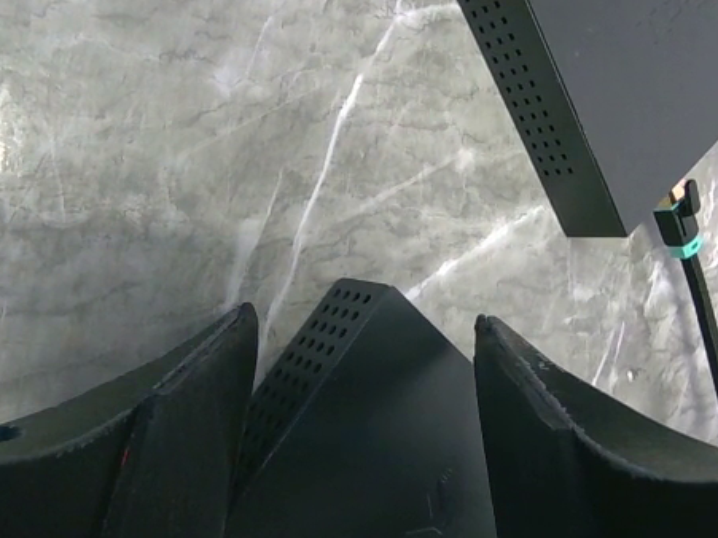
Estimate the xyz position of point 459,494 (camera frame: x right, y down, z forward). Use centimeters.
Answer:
(2.6, 5.7, 15.8)

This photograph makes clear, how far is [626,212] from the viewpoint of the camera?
7.40 inches

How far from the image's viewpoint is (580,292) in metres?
0.22

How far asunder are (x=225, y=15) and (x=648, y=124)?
133 mm

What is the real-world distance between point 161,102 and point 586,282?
15.2 cm

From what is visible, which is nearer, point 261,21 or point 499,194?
point 261,21

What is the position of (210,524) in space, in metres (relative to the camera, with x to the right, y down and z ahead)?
(-0.027, 0.047, 0.117)

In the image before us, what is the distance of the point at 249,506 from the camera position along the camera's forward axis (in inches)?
5.12

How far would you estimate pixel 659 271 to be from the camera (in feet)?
0.78

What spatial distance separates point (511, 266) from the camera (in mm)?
199

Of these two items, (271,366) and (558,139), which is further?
(558,139)

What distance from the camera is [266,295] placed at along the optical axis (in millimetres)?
158

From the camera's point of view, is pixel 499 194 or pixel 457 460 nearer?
pixel 457 460

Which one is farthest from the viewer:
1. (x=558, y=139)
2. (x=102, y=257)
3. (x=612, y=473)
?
(x=558, y=139)

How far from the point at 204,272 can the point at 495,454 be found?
0.08 meters

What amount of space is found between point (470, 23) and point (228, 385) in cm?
12.8

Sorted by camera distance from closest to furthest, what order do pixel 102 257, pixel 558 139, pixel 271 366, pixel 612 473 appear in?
pixel 612 473 < pixel 102 257 < pixel 271 366 < pixel 558 139

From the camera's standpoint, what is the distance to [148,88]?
0.463 feet

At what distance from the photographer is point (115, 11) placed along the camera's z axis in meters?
0.14

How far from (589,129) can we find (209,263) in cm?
11.4

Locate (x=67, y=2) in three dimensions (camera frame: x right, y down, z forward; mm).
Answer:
(-61, -56, 132)

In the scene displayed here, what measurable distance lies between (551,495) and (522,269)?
12.7 cm

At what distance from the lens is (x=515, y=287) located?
200 mm
